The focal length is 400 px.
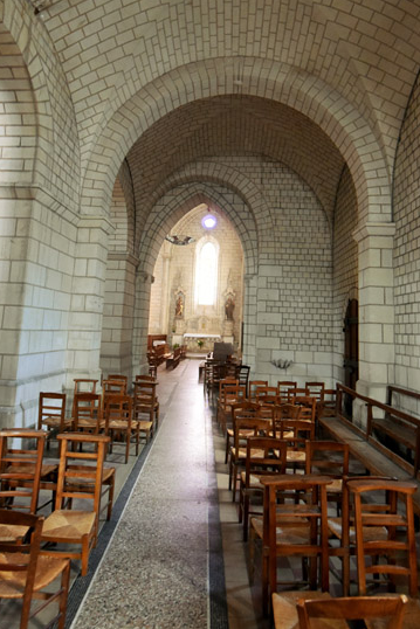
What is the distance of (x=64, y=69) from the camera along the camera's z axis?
214 inches

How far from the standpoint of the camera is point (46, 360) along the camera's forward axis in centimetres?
567

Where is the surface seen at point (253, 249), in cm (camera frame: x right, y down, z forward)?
(125, -191, 1138)

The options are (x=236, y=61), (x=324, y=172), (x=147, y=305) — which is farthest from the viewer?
(x=147, y=305)

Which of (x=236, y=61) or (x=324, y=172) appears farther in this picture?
(x=324, y=172)

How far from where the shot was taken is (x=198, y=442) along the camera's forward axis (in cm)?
598

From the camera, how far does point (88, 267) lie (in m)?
6.39

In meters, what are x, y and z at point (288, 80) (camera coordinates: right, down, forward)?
(1.35, -4.04, 6.51)

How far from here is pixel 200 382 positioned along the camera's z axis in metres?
12.9

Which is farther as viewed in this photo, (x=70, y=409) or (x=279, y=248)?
(x=279, y=248)

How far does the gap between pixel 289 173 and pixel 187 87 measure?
4.85 meters

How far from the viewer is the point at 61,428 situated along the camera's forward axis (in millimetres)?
4548

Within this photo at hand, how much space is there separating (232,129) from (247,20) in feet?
13.3

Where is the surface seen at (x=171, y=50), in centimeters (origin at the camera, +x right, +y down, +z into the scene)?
(-62, -423, 603)

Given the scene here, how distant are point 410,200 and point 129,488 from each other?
529 cm

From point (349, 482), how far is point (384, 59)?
5961mm

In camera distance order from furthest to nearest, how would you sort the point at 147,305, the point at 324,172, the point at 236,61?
the point at 147,305
the point at 324,172
the point at 236,61

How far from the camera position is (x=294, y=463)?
4.01 metres

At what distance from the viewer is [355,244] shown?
347 inches

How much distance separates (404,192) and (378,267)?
1.19 metres

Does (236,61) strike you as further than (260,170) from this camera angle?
No

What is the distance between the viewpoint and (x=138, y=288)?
11.3 metres

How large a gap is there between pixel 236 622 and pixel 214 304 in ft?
73.1
